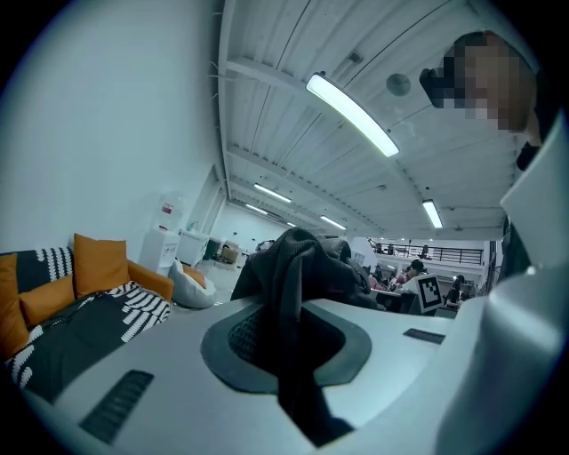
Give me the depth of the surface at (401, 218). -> Maybe 2.966 m.
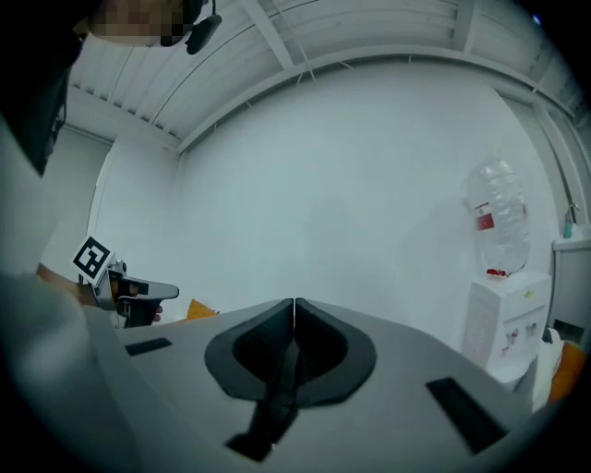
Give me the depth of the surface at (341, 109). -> Maybe 0.808 m.
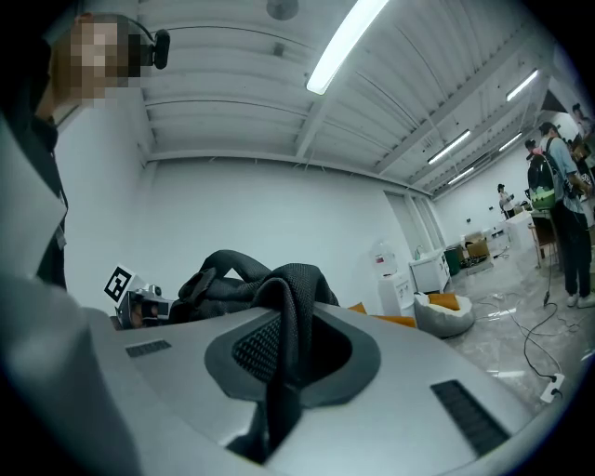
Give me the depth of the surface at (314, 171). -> Maybe 2.165 m.
